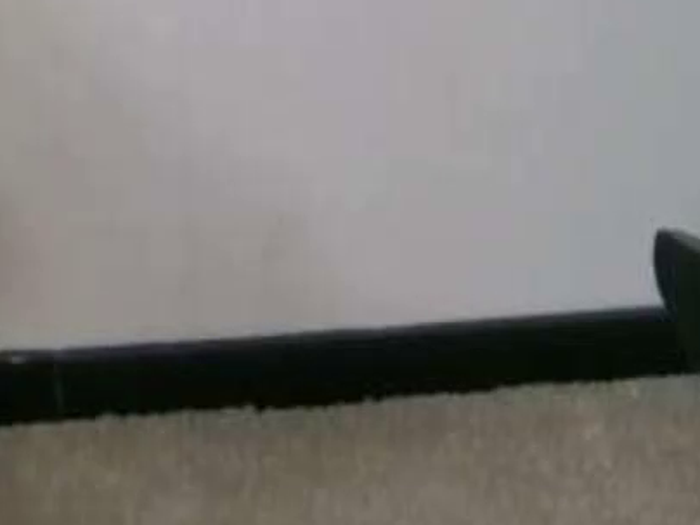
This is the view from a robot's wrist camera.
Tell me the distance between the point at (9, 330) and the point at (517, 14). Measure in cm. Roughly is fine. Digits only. 44
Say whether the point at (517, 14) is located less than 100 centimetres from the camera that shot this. Yes.
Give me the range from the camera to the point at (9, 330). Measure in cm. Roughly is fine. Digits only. 66
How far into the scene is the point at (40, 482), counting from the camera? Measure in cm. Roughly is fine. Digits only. 65
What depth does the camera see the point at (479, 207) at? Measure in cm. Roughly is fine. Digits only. 67
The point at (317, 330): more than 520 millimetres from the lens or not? Yes.
